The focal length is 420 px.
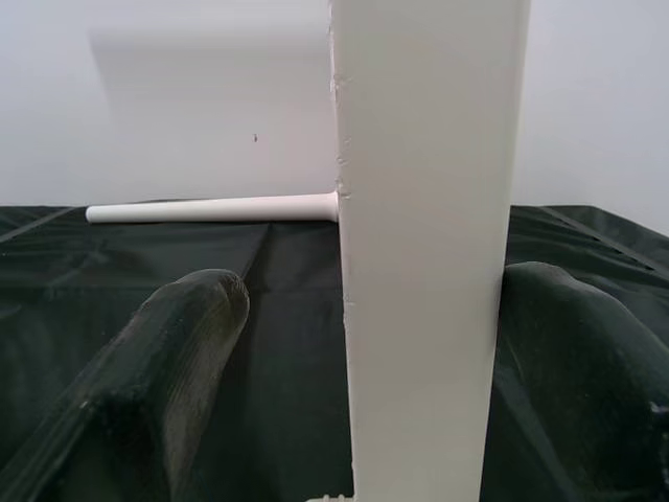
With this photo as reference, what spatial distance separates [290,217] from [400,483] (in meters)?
0.468

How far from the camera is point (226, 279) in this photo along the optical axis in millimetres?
90

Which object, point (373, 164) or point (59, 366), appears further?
point (59, 366)

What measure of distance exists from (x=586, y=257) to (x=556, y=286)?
22.16 inches

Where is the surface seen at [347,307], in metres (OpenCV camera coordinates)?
(0.003, 0.014, 0.091)

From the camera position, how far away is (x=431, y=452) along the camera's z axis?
0.108 metres

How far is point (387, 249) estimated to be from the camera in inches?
3.38

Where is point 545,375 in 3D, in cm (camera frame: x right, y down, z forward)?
(3.8, 2.4, 7.6)

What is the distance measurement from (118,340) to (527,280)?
76 millimetres

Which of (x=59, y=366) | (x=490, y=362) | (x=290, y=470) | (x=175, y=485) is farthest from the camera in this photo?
(x=59, y=366)

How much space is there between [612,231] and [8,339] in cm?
75.6

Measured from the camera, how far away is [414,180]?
0.082m

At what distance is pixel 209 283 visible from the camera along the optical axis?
8.4 centimetres

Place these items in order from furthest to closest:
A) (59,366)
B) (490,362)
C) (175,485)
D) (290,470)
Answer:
(59,366)
(290,470)
(490,362)
(175,485)

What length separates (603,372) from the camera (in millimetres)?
62

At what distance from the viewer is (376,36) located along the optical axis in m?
0.073

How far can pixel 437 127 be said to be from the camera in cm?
7.9

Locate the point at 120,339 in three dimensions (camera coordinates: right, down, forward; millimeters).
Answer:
(-33, 15, 66)

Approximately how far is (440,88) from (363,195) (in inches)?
0.94

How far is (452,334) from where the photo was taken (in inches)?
3.67

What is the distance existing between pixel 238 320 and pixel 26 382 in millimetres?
275

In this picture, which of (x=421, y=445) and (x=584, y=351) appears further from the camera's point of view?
(x=421, y=445)

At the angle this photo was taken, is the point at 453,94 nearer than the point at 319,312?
Yes
